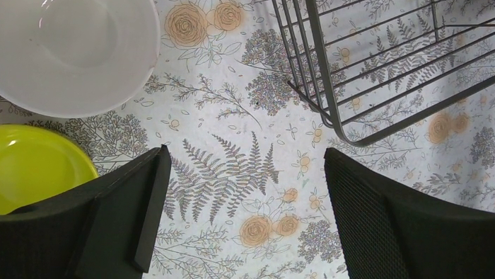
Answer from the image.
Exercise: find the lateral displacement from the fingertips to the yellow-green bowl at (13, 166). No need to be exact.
left 193 millimetres

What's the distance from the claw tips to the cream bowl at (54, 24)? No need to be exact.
206 millimetres

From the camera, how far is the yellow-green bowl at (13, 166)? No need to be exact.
248 millimetres

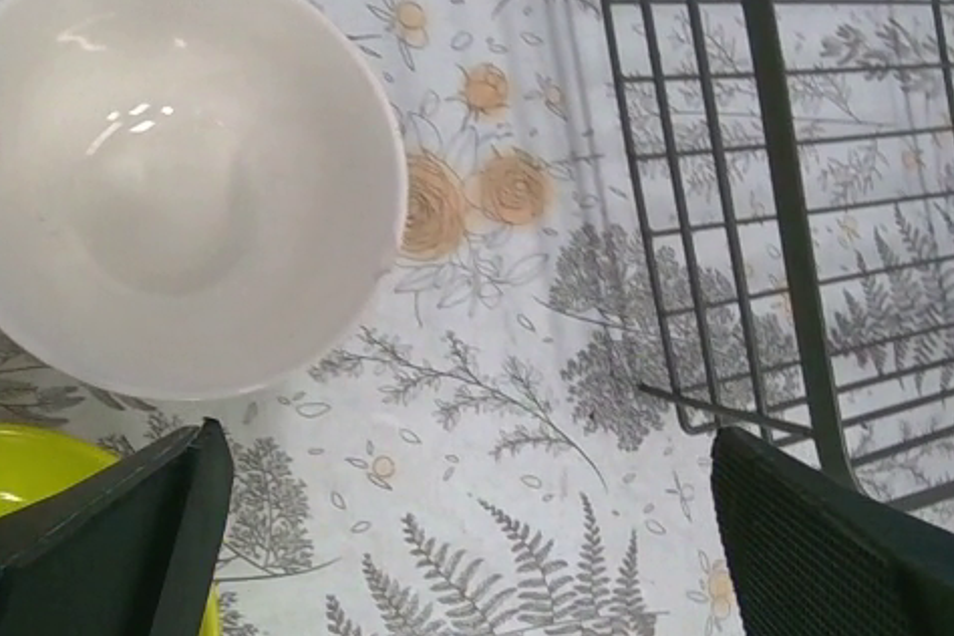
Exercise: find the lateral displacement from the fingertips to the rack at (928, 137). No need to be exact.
right 231 millimetres

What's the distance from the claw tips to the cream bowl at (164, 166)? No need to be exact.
172 millimetres

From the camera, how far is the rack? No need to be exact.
436 millimetres

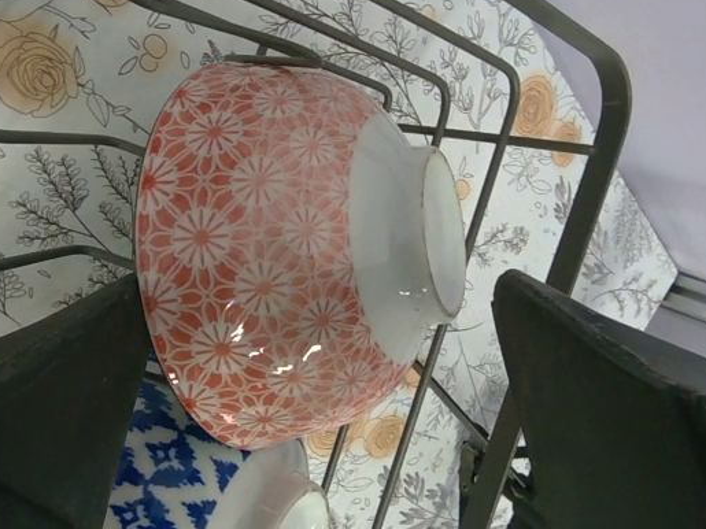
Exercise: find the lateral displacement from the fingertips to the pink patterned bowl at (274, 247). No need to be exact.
left 11 millimetres

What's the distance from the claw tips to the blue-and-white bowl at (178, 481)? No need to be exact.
64 millimetres

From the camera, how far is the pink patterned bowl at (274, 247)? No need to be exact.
132 millimetres

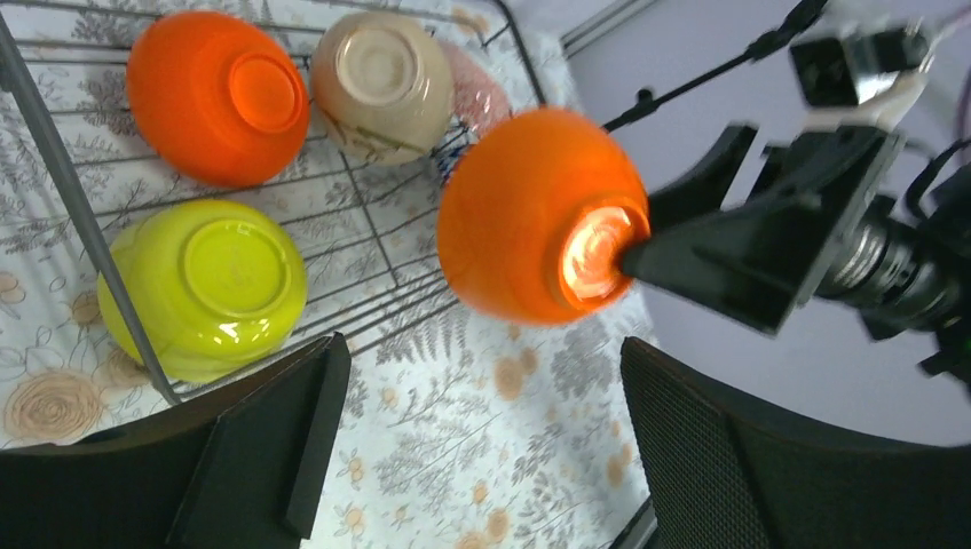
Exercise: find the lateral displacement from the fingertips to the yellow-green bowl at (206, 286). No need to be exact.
left 149 millimetres

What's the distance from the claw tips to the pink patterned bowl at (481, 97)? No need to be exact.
330 millimetres

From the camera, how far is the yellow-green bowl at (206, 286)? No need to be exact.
262 millimetres

